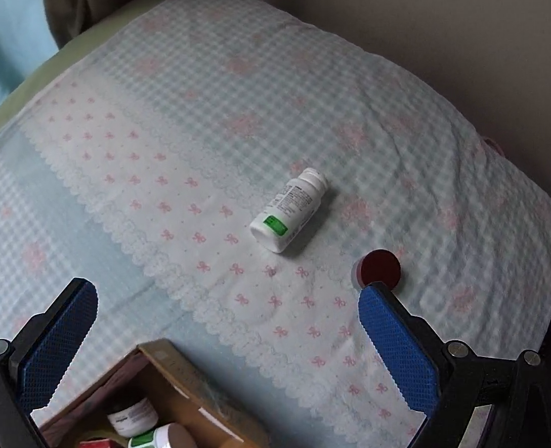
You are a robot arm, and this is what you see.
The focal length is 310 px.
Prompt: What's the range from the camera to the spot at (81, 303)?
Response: ~9.1cm

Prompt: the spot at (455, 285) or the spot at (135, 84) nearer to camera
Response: the spot at (455, 285)

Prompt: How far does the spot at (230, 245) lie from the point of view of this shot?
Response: ~38.0cm

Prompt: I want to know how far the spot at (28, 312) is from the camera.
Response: ~32.2cm

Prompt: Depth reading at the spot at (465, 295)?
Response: ~36.9cm

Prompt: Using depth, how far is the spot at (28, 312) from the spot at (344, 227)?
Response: ~45.2cm

